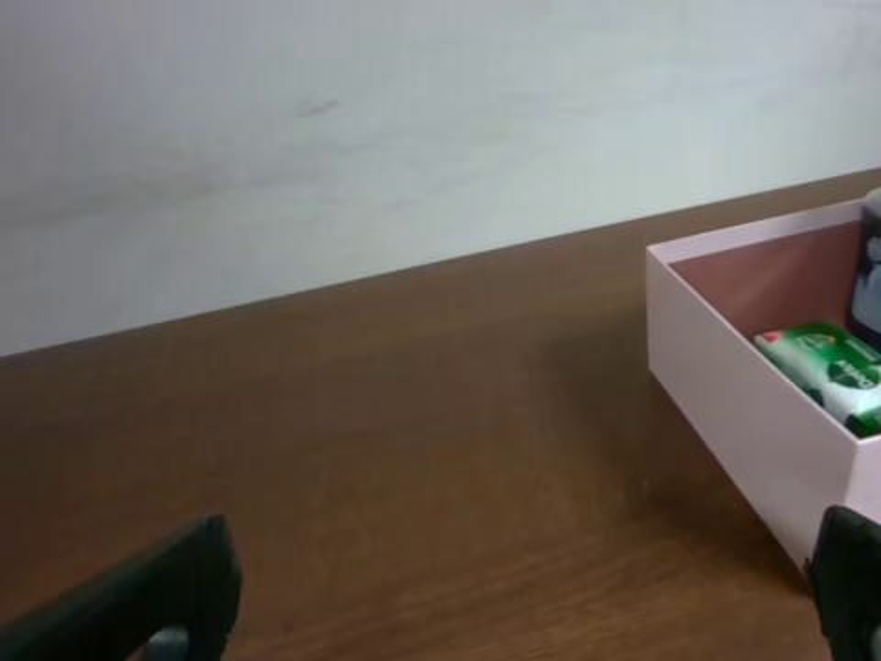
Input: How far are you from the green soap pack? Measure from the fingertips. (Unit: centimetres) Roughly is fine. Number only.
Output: 29
